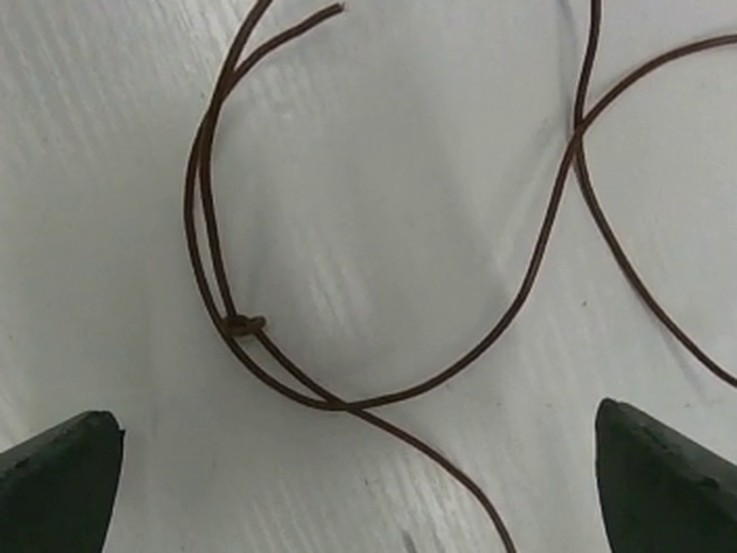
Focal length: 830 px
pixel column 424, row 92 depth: 16.8 cm
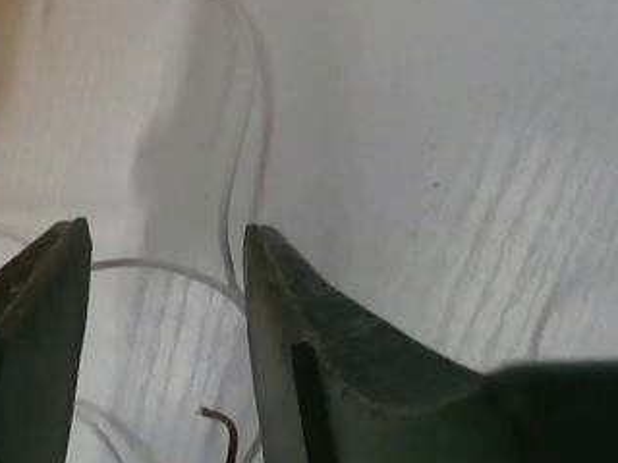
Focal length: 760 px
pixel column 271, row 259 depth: 12.0 cm
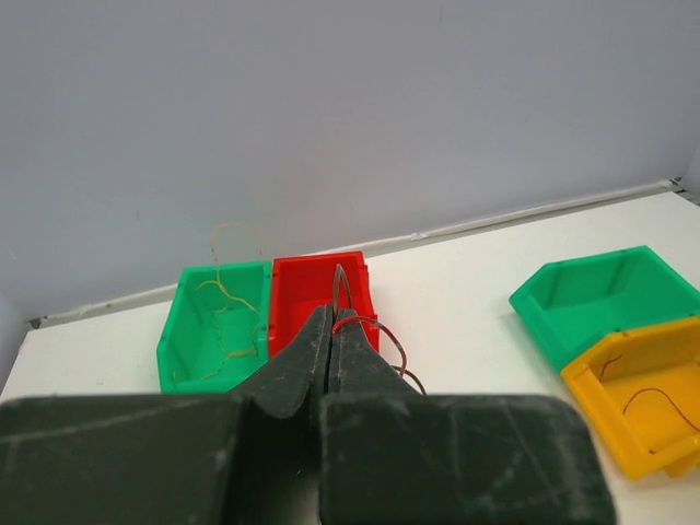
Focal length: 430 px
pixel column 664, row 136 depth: 75.5 cm
